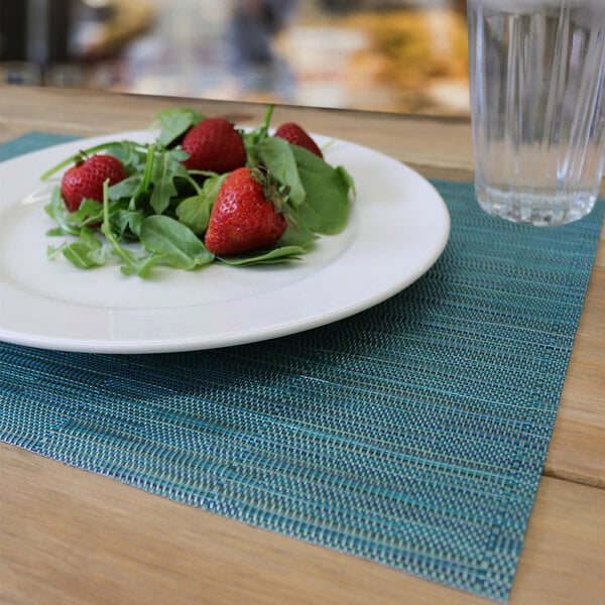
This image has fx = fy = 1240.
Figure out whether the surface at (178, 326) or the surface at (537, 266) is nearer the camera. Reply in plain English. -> The surface at (178, 326) is nearer the lens.
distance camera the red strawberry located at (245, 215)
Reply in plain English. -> 55 cm.
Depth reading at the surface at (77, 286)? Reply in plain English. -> Estimated at 54 cm.
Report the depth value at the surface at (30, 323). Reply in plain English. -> It's 49 cm away.
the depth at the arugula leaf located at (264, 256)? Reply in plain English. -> 55 cm from the camera.
